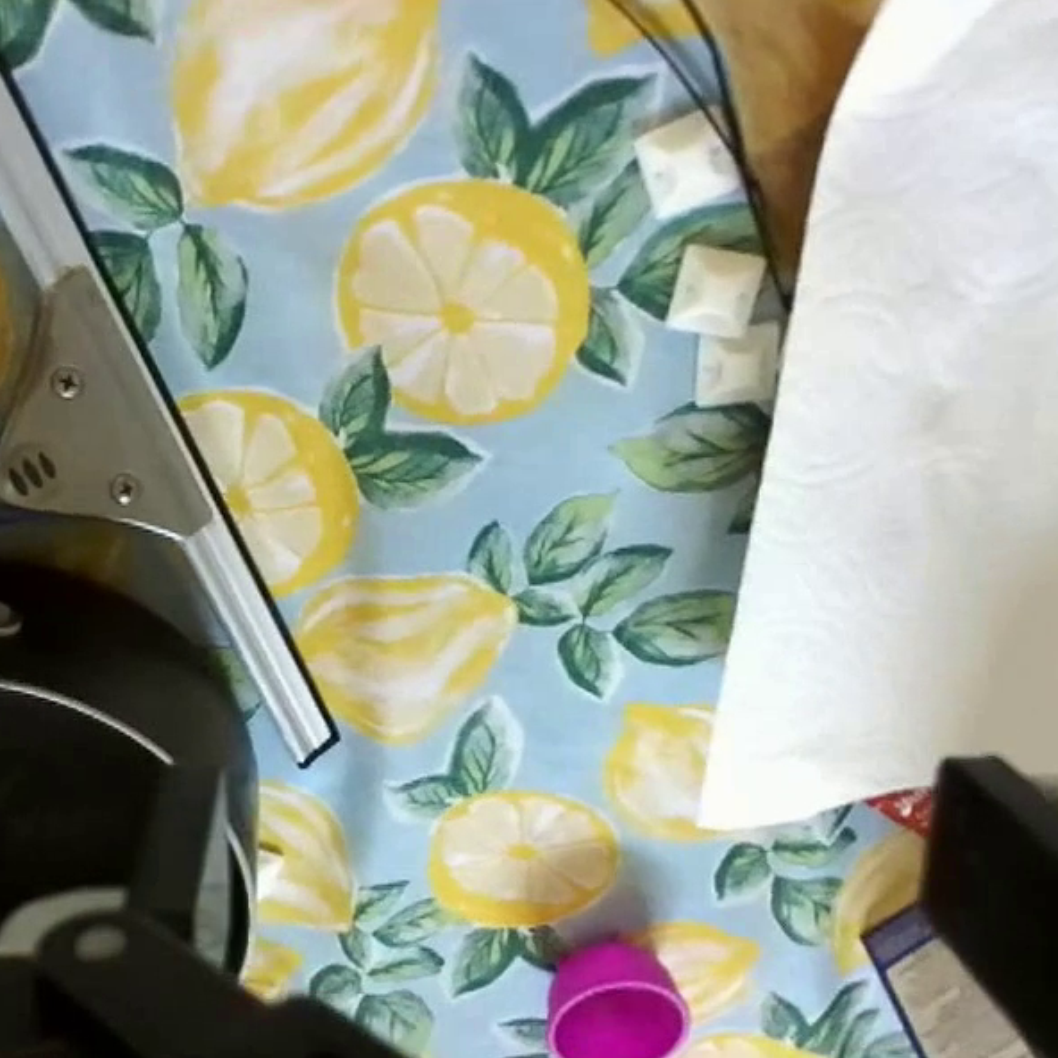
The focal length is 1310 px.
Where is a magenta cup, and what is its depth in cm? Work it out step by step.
Pixel: (612, 1005)
Opposite edges: (549, 1008), (687, 1008)
Apparent size = 687 - 549 = 138 px
Actual size ≈ 5.6 cm
Distance from the camera = focal length * actual size / apparent size = 1310 * 5.6 / 138 = 53.2 cm
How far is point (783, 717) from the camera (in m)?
0.46
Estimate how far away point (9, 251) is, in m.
0.39
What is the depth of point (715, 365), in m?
0.42
